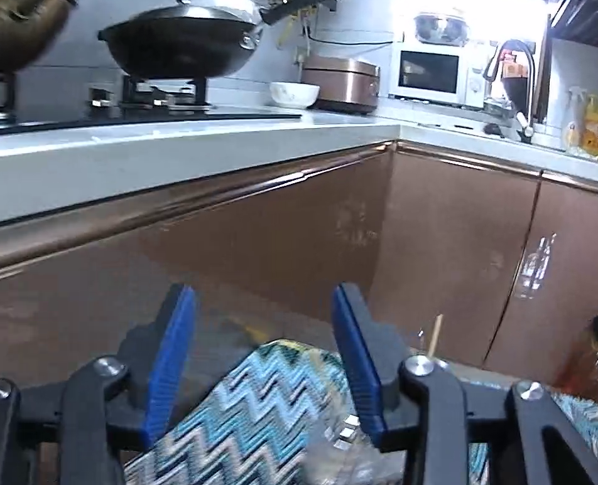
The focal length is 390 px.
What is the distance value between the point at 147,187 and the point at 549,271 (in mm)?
1107

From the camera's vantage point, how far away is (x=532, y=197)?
943 mm

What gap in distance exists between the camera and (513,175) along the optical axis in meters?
0.953

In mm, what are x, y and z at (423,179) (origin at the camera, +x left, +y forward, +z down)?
(-366, 1082, -176)

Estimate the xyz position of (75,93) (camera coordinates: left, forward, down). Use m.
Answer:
(0.515, 0.732, -0.334)

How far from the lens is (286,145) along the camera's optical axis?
0.495 meters

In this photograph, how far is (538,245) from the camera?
96.9 centimetres

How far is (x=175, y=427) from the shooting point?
41.4 cm

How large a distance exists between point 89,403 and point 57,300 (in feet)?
0.762

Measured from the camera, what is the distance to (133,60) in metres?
0.586

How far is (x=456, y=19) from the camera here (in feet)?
4.298

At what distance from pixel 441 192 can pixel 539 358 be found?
2.118ft

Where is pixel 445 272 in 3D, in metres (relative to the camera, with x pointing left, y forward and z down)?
(-0.448, 1.128, 0.101)

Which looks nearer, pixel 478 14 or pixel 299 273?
pixel 299 273

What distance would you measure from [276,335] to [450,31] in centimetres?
140.3

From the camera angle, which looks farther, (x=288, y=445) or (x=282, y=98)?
(x=282, y=98)

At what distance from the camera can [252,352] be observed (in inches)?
23.17

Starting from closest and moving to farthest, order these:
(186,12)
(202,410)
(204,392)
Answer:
(202,410)
(204,392)
(186,12)

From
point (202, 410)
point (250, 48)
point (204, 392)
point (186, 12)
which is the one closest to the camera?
point (202, 410)

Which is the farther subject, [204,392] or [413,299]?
[413,299]

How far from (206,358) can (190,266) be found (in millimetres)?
149

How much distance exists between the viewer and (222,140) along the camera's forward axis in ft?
1.232

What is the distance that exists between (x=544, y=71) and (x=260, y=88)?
3.804 ft
